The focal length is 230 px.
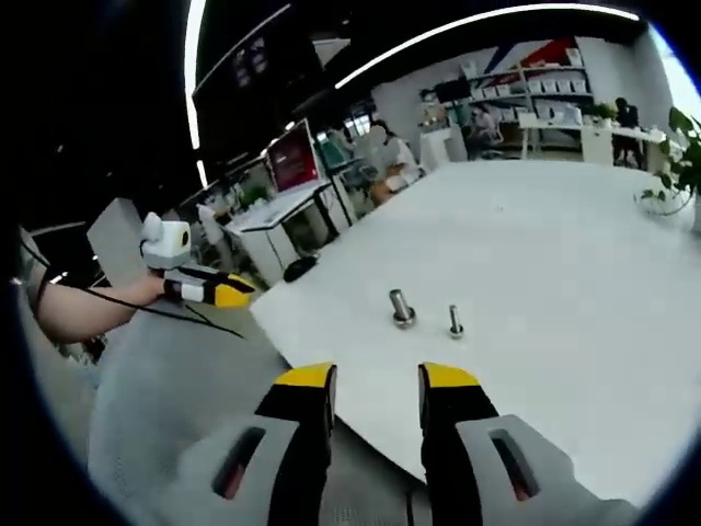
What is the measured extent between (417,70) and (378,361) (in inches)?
241.98

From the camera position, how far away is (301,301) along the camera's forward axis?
53.4cm

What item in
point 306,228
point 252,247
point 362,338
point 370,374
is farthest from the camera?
point 306,228

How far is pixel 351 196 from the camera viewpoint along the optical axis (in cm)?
334.7

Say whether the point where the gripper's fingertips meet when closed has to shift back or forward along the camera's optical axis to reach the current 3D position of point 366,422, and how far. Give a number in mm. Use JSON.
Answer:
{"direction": "forward", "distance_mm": 112}

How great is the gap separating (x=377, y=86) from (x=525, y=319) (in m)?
6.178

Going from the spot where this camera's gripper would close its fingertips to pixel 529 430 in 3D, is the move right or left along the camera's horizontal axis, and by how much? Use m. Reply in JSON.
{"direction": "right", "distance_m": 0.039}

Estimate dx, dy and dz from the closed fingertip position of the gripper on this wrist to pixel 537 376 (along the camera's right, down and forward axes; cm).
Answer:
(19.1, 7.8, 6.7)

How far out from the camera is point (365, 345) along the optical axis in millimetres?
352

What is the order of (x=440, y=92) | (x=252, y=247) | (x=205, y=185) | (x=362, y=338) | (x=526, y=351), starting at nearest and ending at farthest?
1. (x=526, y=351)
2. (x=362, y=338)
3. (x=252, y=247)
4. (x=440, y=92)
5. (x=205, y=185)

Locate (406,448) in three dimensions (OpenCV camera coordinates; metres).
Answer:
(0.045, 0.205, 0.193)

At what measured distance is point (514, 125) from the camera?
139.26 inches

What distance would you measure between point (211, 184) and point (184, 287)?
17.658ft

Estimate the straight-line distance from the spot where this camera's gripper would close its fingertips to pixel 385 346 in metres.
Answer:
0.222

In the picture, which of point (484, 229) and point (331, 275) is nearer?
point (484, 229)

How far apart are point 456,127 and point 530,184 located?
3.565 metres

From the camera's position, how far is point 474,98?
3.869 metres

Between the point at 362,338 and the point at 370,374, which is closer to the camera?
the point at 370,374

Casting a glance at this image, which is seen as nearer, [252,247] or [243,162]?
[252,247]

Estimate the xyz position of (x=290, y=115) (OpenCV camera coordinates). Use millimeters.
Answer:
(-1672, -3266, 4159)

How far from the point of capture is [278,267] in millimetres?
2454

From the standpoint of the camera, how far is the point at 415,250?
535 millimetres

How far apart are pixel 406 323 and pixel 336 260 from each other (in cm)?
35.2

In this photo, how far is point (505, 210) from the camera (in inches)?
20.81

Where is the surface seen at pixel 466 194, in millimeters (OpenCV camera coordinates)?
(336, -234, 709)

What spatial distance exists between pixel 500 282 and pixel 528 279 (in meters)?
0.053

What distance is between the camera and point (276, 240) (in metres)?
2.356
